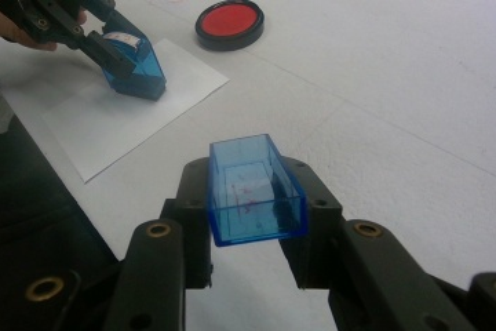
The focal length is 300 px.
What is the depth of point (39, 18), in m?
0.213
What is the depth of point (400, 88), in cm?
23.0
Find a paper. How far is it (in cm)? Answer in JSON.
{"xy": [102, 122], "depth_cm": 26.4}
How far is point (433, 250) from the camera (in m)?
0.165
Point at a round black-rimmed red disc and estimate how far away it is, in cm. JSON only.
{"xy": [230, 22], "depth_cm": 29.4}
